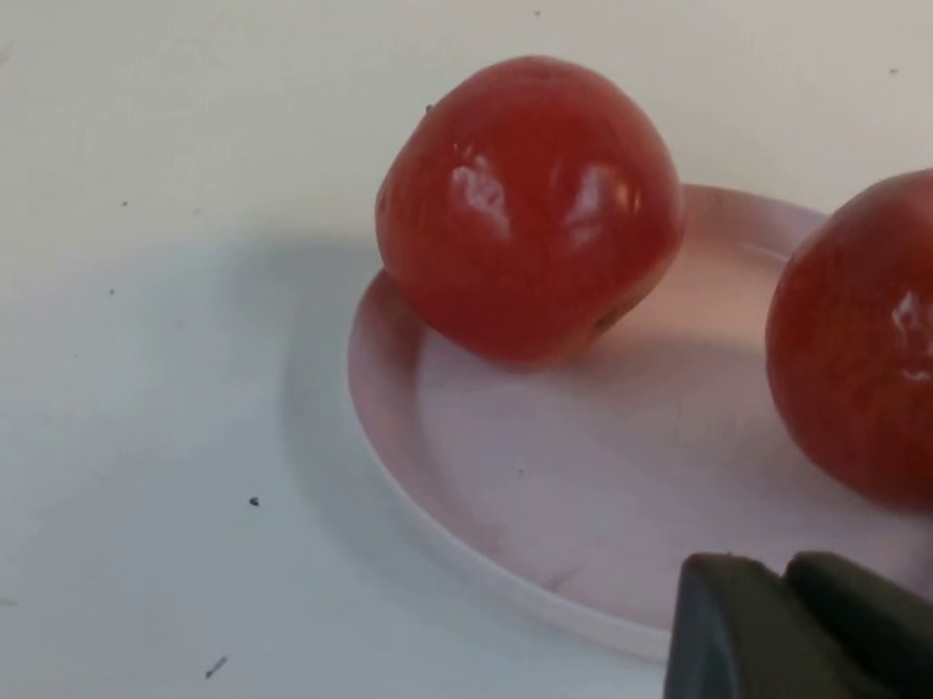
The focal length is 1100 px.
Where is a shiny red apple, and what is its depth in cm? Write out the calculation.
Pixel: (849, 323)
Edge pixels: (849, 201), (849, 486)
Size in the image = 486 - 201 = 285 px
True size: about 6.9 cm
Depth = focal length * true size / size in the image = 1100 * 6.9 / 285 = 26.6 cm
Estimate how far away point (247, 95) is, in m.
0.461
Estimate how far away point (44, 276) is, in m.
0.366
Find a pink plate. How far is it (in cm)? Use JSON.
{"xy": [570, 480], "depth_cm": 29.2}
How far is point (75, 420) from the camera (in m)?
0.315
